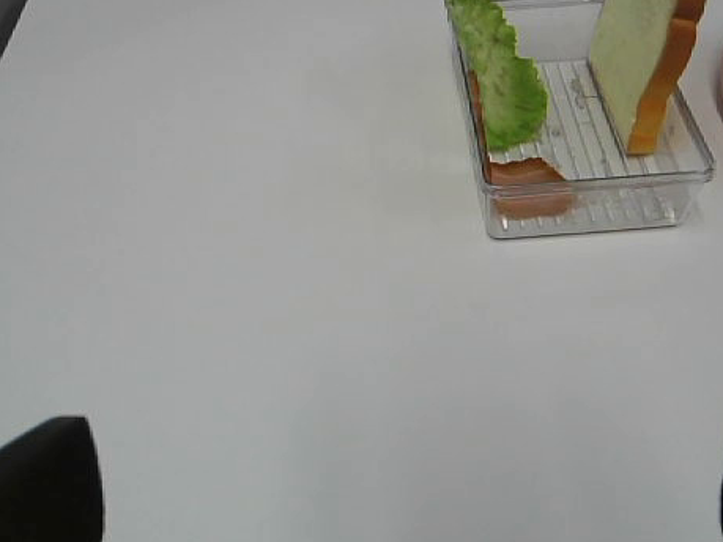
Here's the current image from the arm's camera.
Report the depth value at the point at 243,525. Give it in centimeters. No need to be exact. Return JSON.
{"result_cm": 37}
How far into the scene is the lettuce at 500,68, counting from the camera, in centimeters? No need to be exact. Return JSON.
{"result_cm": 53}
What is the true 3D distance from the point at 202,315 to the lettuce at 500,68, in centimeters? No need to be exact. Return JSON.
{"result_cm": 26}
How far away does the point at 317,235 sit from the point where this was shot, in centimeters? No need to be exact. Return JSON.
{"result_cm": 48}
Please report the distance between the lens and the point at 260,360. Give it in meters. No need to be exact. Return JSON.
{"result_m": 0.43}
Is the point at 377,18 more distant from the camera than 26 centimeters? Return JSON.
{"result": true}
